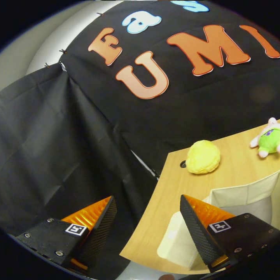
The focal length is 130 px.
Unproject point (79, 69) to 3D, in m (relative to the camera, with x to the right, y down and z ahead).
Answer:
(-0.512, -0.683, 0.819)

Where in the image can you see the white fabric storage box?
[258, 196]

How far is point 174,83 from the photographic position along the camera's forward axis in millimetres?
630

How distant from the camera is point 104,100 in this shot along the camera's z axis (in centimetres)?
93.7

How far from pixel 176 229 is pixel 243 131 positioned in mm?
698

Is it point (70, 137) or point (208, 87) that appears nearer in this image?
point (208, 87)

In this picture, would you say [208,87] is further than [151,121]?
No

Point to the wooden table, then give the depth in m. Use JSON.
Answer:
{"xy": [163, 202], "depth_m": 0.511}

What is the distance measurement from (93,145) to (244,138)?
0.939 m

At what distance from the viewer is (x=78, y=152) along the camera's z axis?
29.71 inches

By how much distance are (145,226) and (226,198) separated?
1.231 feet

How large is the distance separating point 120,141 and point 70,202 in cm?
64.5

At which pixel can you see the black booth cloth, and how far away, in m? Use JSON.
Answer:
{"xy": [50, 155], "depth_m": 0.633}

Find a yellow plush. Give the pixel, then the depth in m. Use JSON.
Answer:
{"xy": [203, 157], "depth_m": 0.476}

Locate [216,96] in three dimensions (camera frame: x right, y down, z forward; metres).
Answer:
(0.402, -0.274, 0.555)

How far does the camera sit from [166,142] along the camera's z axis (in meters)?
0.950

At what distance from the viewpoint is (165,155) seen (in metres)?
1.040

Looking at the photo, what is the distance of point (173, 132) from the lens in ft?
2.815

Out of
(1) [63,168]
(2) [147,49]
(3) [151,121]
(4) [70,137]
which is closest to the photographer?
(2) [147,49]

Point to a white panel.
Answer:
(175, 241)

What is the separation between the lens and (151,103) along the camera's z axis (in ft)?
2.586

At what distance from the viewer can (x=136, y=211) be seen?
90.9cm
